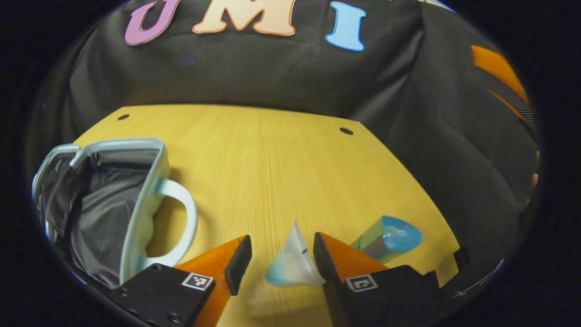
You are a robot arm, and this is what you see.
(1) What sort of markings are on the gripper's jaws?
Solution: Each jaw carries a small black-and-white square marker.
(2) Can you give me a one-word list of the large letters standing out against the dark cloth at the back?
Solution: UMI
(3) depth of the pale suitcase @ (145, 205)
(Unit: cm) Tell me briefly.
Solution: 13.5 cm, roughly.
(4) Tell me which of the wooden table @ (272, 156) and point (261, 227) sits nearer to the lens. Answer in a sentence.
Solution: Point (261, 227) is closest.
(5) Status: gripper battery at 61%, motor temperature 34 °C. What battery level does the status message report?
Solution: 61%
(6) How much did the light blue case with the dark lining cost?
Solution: Can't tell the price from a photo.
